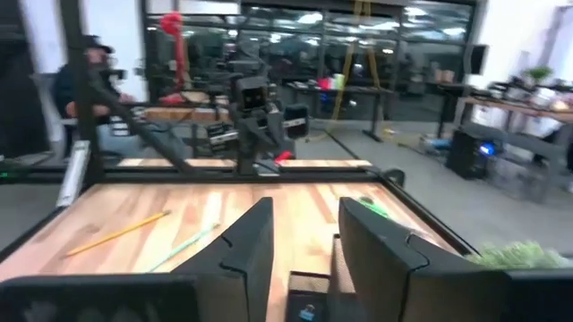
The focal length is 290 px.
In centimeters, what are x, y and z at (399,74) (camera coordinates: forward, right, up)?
(448.5, 178.0, 130.9)

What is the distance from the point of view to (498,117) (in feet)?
10.623

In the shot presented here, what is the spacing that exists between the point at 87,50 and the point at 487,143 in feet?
11.166

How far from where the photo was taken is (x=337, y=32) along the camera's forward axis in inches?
167.34

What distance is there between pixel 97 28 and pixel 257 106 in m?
3.876

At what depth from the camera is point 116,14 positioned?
338.6 centimetres

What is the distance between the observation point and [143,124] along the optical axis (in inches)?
26.47

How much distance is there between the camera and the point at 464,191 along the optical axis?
9.077ft

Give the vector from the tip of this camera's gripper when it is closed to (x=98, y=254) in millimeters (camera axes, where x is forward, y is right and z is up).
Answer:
(338, -298, -128)

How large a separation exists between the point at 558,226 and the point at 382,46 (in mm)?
3125

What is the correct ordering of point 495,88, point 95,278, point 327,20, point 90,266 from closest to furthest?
point 95,278 < point 90,266 < point 495,88 < point 327,20

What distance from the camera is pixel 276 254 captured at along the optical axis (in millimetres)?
473

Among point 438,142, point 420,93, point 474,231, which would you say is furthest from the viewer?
point 420,93

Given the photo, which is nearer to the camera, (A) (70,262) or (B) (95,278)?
(B) (95,278)

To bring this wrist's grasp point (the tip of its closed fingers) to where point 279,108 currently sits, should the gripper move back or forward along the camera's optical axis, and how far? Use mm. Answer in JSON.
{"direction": "forward", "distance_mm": 402}

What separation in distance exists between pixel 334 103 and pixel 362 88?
46.6 cm

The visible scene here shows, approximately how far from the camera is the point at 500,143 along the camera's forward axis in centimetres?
294.7

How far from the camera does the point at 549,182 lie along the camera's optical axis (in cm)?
263.9

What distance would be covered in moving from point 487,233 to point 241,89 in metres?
2.316

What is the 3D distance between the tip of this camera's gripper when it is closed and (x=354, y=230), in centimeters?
2.1

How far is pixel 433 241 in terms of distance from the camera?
530mm

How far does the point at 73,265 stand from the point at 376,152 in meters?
3.731

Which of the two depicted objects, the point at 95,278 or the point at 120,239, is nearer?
the point at 95,278

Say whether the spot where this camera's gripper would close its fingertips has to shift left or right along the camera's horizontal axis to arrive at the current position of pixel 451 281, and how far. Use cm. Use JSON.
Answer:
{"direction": "right", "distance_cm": 1.9}

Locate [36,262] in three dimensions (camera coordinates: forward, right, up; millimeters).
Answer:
(422, -361, -150)

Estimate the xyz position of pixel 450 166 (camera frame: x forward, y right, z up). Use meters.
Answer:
(3.287, 1.885, -0.082)

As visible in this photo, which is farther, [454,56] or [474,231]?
[454,56]
